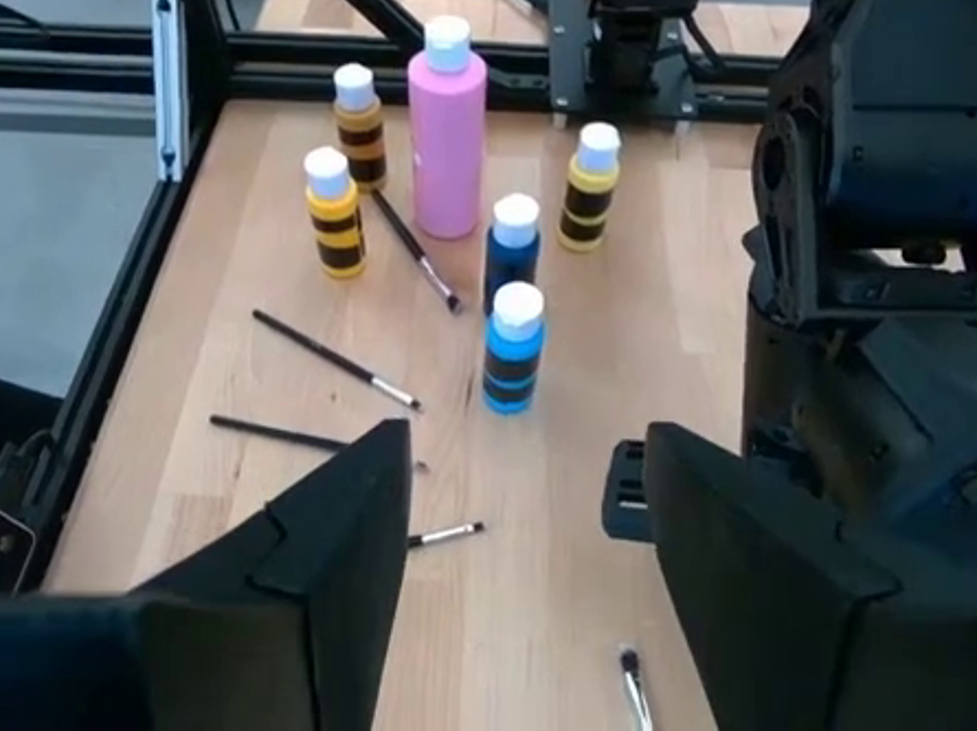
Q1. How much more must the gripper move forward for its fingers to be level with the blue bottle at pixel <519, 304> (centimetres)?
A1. Approx. 27.4 centimetres.

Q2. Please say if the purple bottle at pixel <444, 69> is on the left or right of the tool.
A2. Left, judging by the image.

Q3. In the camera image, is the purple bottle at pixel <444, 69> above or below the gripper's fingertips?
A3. In the camera image, the purple bottle at pixel <444, 69> is above the gripper's fingertips.

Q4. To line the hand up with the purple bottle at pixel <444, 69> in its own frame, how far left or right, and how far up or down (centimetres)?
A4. It's 2.6 centimetres left and 5.2 centimetres up in the gripper's frame.

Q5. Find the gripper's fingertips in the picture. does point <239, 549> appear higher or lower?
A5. Point <239, 549> is lower in the picture.

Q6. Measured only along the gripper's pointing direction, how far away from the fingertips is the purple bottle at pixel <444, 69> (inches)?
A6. Roughly 14.5 inches.

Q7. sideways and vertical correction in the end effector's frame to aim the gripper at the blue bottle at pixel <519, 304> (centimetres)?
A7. The alignment correction needed for the blue bottle at pixel <519, 304> in gripper coordinates is 1.6 centimetres right and 6.8 centimetres down.

